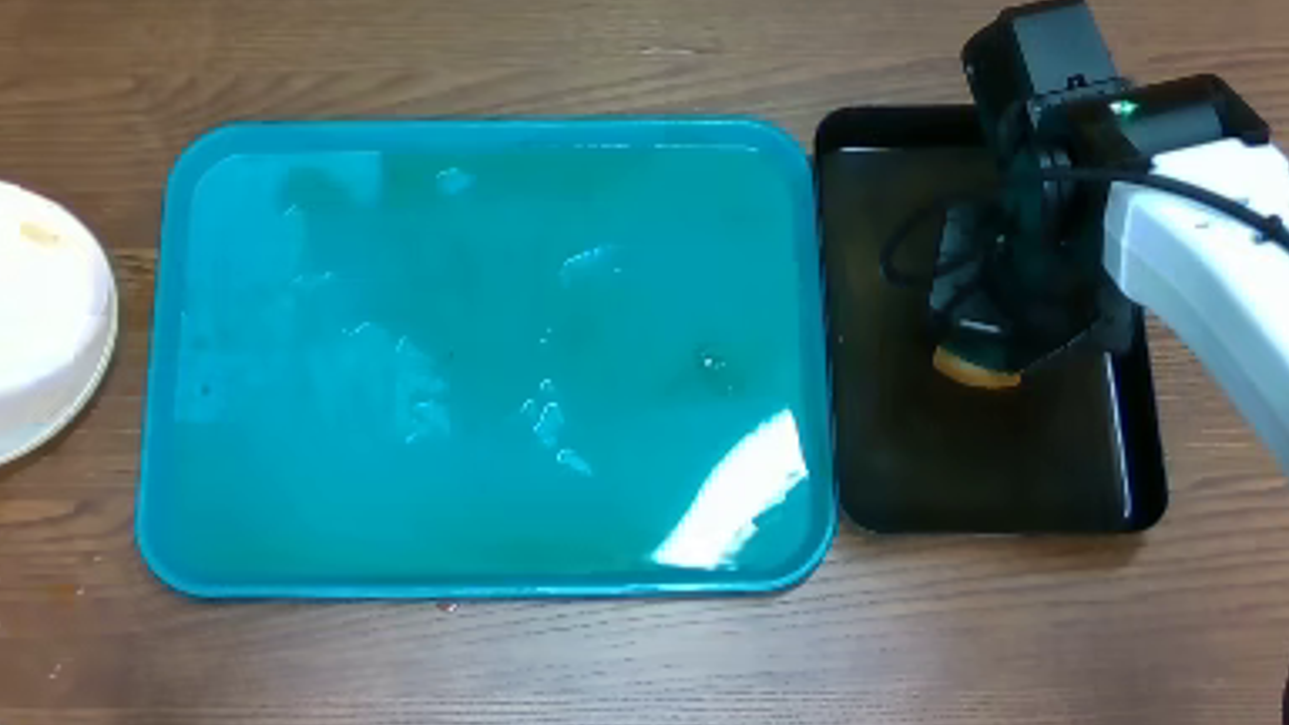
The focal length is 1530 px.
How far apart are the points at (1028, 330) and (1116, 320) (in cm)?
4.4
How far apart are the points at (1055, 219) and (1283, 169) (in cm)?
8.9
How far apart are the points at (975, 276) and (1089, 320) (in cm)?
6.0
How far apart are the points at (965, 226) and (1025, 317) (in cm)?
6.0
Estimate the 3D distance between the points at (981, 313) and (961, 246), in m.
0.037
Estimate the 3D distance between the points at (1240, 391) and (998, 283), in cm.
22.8
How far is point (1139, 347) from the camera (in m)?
0.763
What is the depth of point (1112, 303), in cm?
77.1
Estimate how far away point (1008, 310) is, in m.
0.766
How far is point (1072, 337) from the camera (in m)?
0.767
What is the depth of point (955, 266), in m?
0.782
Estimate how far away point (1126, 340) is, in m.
0.764
